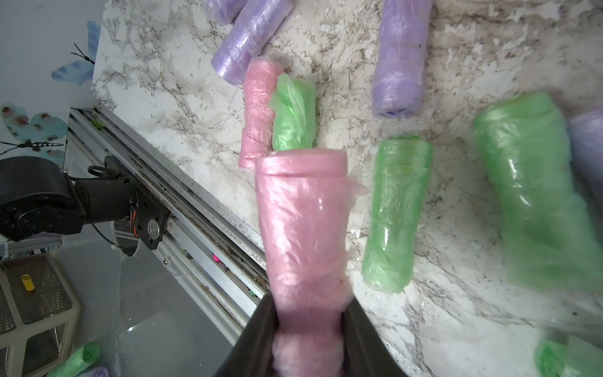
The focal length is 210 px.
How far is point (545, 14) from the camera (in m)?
0.14
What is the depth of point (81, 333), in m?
0.47
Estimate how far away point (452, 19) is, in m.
0.17
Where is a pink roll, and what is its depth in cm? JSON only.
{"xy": [264, 69], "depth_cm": 20.9}
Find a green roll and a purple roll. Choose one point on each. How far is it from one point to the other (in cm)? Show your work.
Green roll: pixel (405, 156), depth ~ 15.6 cm
Purple roll: pixel (399, 88), depth ~ 15.2 cm
Offset in the image plane ~ 4.5 cm
Depth offset = 15.6 - 15.2 = 0.4 cm
Distance = sqrt(offset in the image plane**2 + depth offset**2) = sqrt(4.5**2 + 0.4**2) = 4.5 cm
